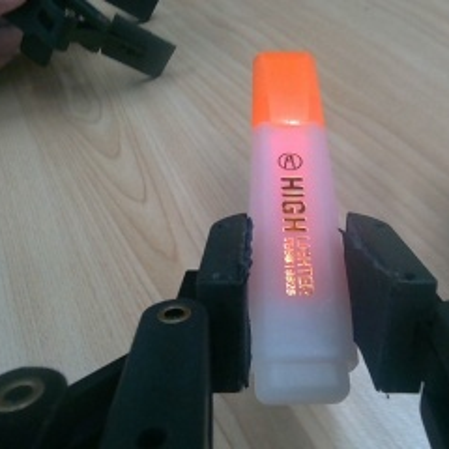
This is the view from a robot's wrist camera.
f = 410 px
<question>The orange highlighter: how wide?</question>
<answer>19 mm</answer>
